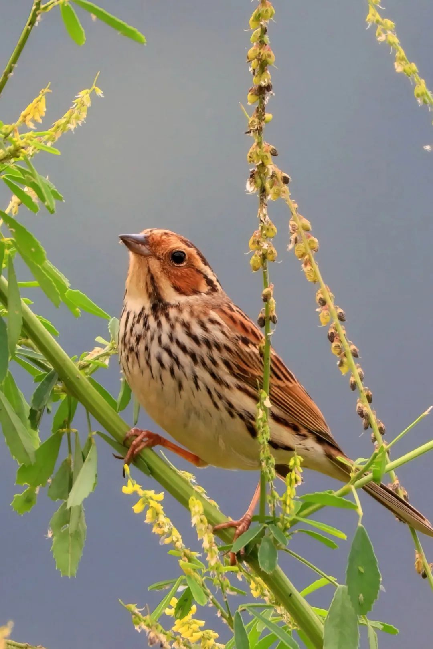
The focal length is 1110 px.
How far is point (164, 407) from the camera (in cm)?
41.5
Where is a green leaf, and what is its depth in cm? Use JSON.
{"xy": [13, 308], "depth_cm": 32.6}
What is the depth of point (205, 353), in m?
0.433
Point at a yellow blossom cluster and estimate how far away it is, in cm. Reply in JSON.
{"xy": [154, 512], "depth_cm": 31.3}
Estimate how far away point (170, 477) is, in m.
0.339
